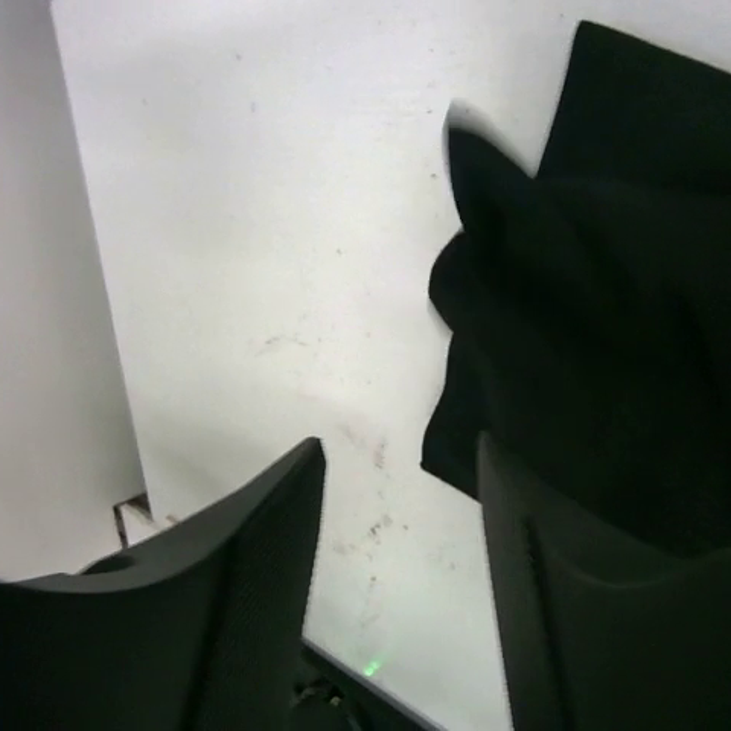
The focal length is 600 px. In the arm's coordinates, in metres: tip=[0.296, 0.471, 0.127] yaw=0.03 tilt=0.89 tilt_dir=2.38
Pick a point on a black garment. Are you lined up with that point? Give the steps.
Black garment: pixel (672, 308)
Where the gripper would land if lowered straight down: (580, 364)
Offset right in the picture ≈ 0.031 m
Offset up in the picture ≈ 0.024 m
Picture right, in the arm's axes = (cos(yaw), sin(yaw)) = (cos(0.03), sin(0.03)) = (1.000, 0.030)
Picture up, in the arm's axes = (-sin(yaw), cos(yaw)) = (-0.030, 1.000)
Move = offset right × picture right + offset up × picture up = 0.031 × (1.000, 0.030) + 0.024 × (-0.030, 1.000) = (0.030, 0.025) m
Target = tip + move = (0.296, 0.471) + (0.030, 0.025) = (0.326, 0.496) m
Length of the move = √(0.030² + 0.025²) = 0.039 m
Lined up (within 0.02 m)? 0.039 ≥ 0.02, so no
